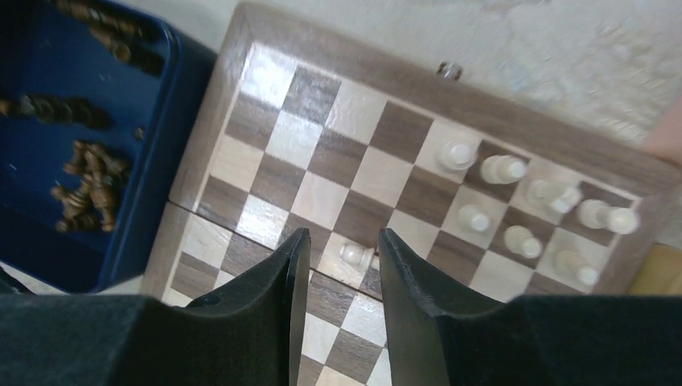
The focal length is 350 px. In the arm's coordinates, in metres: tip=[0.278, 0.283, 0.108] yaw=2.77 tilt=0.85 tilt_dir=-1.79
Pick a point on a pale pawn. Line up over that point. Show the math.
Pale pawn: at (600, 216)
Where the gripper would land: (365, 216)
Error right in the image ≈ 0.129 m
Error up in the image ≈ 0.003 m
Image right, in the arm's axes = (cos(yaw), sin(yaw)) = (cos(2.77), sin(2.77)) = (-0.932, 0.363)
Image up, in the arm's axes = (-sin(yaw), cos(yaw)) = (-0.363, -0.932)
Move = error right · image right + error up · image up = 0.129 · (-0.932, 0.363) + 0.003 · (-0.363, -0.932) = (-0.121, 0.044) m
Target = tip + move = (0.278, 0.283) + (-0.121, 0.044) = (0.157, 0.327) m
Length of the move = √((-0.121)² + 0.044²) = 0.129 m
Lined up before moving (within 0.02 m)? 0.129 ≥ 0.02, so no
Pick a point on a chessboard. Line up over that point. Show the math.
Chessboard: at (330, 122)
Where the gripper would land: (365, 216)
Error right in the image ≈ -0.022 m
Error up in the image ≈ 0.059 m
Image right, in the arm's axes = (cos(yaw), sin(yaw)) = (cos(2.77), sin(2.77)) = (-0.932, 0.363)
Image up, in the arm's axes = (-sin(yaw), cos(yaw)) = (-0.363, -0.932)
Move = error right · image right + error up · image up = -0.022 · (-0.932, 0.363) + 0.059 · (-0.363, -0.932) = (-0.001, -0.063) m
Target = tip + move = (0.278, 0.283) + (-0.001, -0.063) = (0.277, 0.220) m
Length of the move = √((-0.001)² + (-0.063)²) = 0.063 m
Lined up before moving (within 0.02 m)? 0.063 ≥ 0.02, so no
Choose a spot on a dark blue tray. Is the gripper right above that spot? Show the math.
Dark blue tray: at (55, 62)
Where the gripper would land: (365, 216)
Error right in the image ≈ -0.248 m
Error up in the image ≈ 0.117 m
Image right, in the arm's axes = (cos(yaw), sin(yaw)) = (cos(2.77), sin(2.77)) = (-0.932, 0.363)
Image up, in the arm's axes = (-sin(yaw), cos(yaw)) = (-0.363, -0.932)
Move = error right · image right + error up · image up = -0.248 · (-0.932, 0.363) + 0.117 · (-0.363, -0.932) = (0.189, -0.199) m
Target = tip + move = (0.278, 0.283) + (0.189, -0.199) = (0.467, 0.084) m
Length of the move = √(0.189² + (-0.199)²) = 0.274 m
Lined up (within 0.02 m)? 0.274 ≥ 0.02, so no
